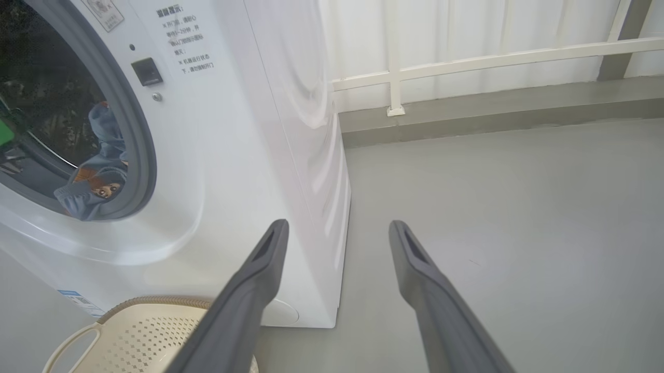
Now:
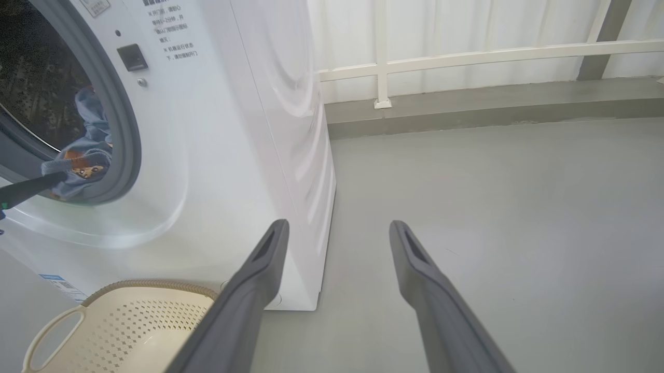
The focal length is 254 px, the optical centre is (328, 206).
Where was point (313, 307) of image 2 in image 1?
[332, 325]
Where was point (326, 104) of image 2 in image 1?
[339, 113]
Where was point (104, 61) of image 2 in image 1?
[119, 76]
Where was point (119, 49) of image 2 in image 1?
[133, 64]
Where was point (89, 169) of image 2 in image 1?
[107, 188]
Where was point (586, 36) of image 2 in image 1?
[607, 35]
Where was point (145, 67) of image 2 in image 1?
[160, 81]
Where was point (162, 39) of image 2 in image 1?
[177, 51]
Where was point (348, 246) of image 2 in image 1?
[366, 259]
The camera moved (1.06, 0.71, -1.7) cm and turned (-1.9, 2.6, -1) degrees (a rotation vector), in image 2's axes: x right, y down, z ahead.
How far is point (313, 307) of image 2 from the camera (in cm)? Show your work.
Match in image 1: (332, 325)
Lens distortion: small
Corrected for the turn = (332, 325) rotated by (1.9, -2.6, 1) degrees = (319, 315)
Parallax in y = 315 - 307 = 8 px, too small to triangulate
Estimated depth: about 48.0 cm
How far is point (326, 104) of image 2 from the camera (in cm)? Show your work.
Match in image 1: (339, 113)
Lens distortion: small
Corrected for the turn = (339, 113) rotated by (1.9, -2.6, 1) degrees = (329, 104)
Parallax in x = 329 - 326 = 3 px, too small to triangulate
Estimated depth: about 121.7 cm
